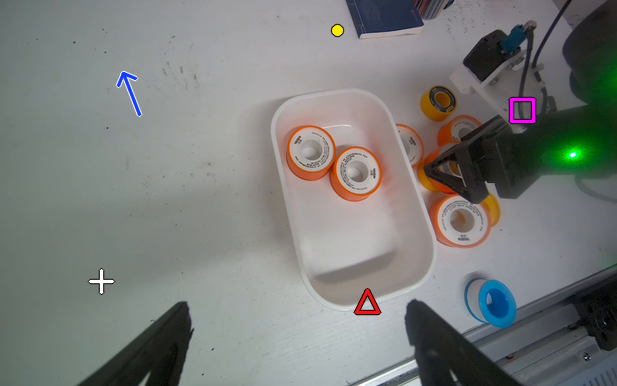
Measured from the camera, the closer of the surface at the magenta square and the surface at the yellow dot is the surface at the magenta square.
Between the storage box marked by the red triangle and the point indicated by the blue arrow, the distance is 17.9 in.
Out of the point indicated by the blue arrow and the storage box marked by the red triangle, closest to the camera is the storage box marked by the red triangle.
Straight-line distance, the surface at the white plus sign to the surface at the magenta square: 19.2 in.
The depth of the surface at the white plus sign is 10.2 in.
